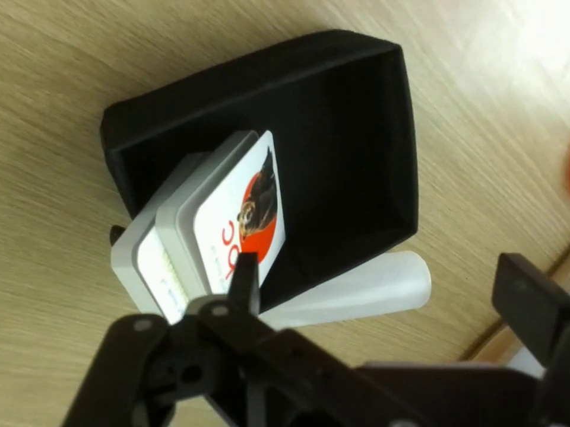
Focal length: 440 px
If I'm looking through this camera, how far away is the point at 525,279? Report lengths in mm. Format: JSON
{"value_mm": 138}

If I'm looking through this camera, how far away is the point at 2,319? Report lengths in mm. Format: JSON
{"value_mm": 294}

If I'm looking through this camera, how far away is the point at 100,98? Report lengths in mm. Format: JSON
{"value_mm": 254}

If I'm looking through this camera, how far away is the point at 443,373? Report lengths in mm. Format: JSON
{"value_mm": 93}

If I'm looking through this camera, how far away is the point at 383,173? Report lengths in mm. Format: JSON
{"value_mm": 316}

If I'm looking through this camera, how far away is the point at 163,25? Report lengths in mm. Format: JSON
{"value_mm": 249}

